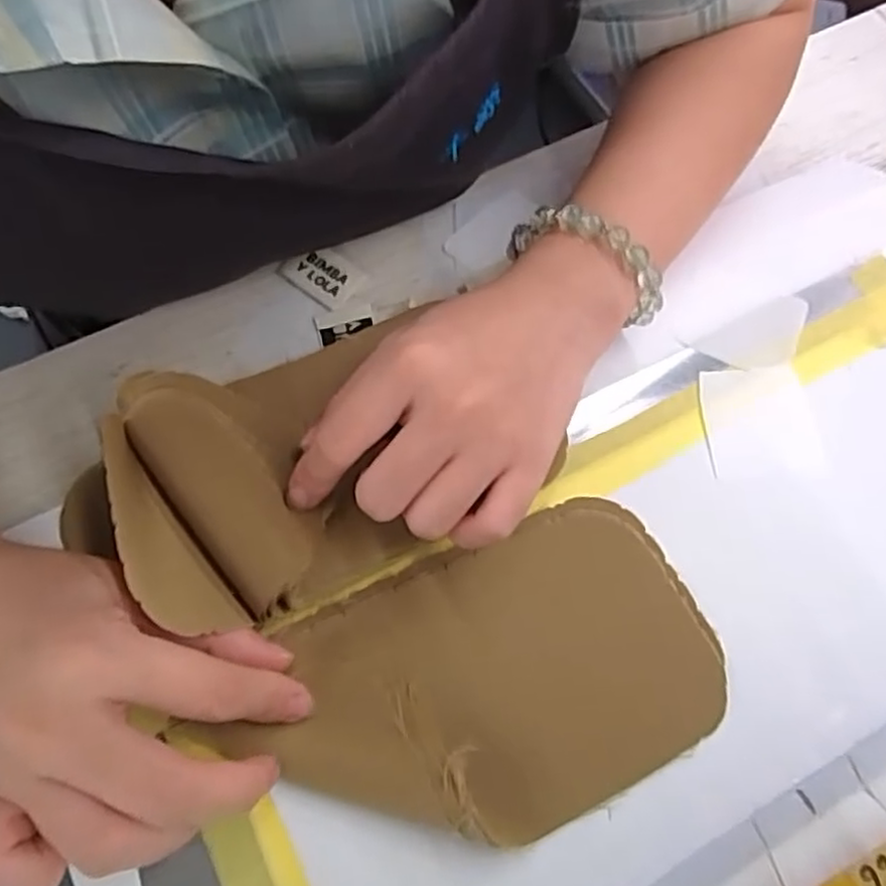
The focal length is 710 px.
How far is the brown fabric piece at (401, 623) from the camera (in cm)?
26.0
